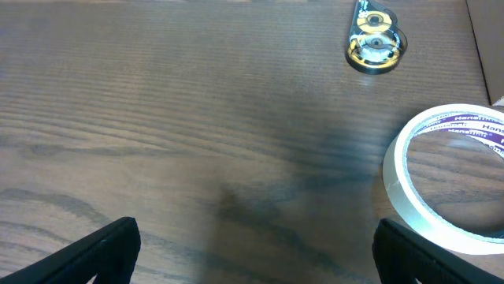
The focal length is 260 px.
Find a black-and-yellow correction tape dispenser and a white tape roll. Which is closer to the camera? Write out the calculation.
Black-and-yellow correction tape dispenser: pixel (379, 43), depth ≈ 21.2 cm
White tape roll: pixel (473, 121), depth ≈ 16.8 cm
Comparison: 16.8 < 21.2
Closer: white tape roll
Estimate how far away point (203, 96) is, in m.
0.227
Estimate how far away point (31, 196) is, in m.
0.206
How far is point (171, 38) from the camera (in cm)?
26.6
